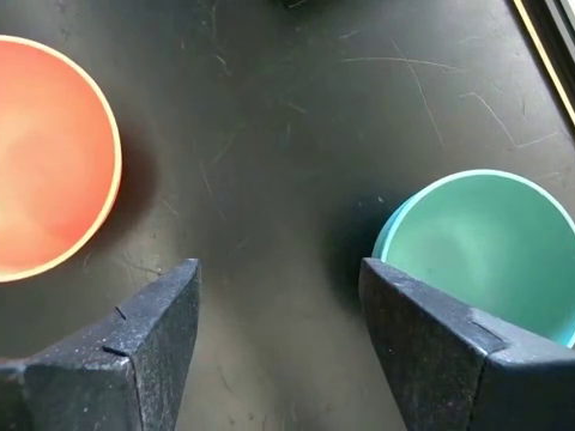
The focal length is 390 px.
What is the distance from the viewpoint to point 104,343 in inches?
2.35

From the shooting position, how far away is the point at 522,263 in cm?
31.6

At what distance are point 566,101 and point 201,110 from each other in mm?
323

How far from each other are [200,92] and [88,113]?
9.1cm

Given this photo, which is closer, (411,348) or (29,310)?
(411,348)

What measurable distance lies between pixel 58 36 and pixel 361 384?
1.232 feet

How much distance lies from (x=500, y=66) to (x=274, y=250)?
0.848 ft

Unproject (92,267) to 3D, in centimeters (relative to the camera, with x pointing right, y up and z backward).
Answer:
(-15.3, -4.1, -29.4)

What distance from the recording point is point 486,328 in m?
0.071

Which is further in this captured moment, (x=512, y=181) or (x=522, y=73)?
(x=522, y=73)

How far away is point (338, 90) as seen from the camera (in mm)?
334

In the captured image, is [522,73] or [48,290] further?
[522,73]

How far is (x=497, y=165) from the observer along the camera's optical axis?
356 mm

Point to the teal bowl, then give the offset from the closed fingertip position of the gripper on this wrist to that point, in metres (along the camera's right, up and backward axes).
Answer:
(489, 250), offset (0.162, -0.010, -0.222)

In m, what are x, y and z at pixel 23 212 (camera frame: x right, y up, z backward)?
(-0.200, 0.002, -0.279)

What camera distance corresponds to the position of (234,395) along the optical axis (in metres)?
0.309

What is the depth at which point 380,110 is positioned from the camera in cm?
34.0

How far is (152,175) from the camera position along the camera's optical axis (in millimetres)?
305
